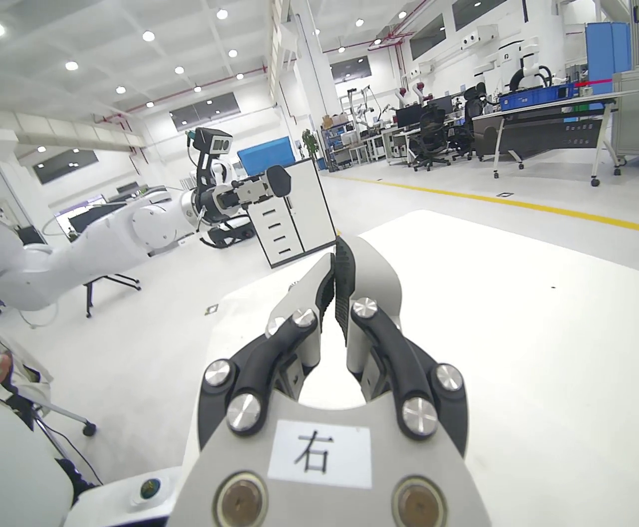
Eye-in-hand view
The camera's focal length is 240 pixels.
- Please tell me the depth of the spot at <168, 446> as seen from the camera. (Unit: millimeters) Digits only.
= 1118
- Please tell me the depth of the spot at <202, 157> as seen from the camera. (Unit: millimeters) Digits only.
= 393
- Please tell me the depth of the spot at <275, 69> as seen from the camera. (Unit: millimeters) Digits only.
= 5315
